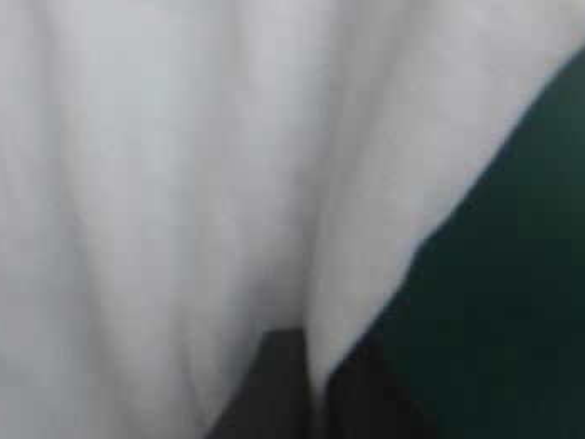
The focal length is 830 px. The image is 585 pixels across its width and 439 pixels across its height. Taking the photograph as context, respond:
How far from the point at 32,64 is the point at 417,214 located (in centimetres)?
6.1

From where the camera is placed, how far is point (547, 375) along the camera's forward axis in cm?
12.2

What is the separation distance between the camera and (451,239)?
0.390 feet

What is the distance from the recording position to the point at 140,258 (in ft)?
0.417

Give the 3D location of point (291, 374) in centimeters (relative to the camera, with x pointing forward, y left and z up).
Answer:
(10.4, 0.0, -1.9)

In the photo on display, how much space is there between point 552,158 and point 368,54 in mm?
29

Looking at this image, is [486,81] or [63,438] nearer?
[486,81]

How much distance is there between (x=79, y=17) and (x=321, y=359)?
59 mm

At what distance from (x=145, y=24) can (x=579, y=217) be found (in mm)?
67

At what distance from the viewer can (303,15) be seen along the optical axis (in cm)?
11.4

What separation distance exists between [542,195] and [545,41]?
0.070 feet

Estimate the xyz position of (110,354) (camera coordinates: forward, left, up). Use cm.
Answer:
(13.3, 2.9, -2.1)

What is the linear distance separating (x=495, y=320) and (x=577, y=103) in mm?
33

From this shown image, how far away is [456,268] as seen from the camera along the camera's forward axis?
120mm

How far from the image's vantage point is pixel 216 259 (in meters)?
0.125

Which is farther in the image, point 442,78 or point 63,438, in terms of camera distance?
point 63,438

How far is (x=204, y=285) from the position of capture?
4.99 inches

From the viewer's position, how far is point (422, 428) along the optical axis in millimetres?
92

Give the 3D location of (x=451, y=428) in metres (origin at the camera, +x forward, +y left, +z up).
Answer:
(0.127, -0.024, -0.031)

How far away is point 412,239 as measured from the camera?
0.116m
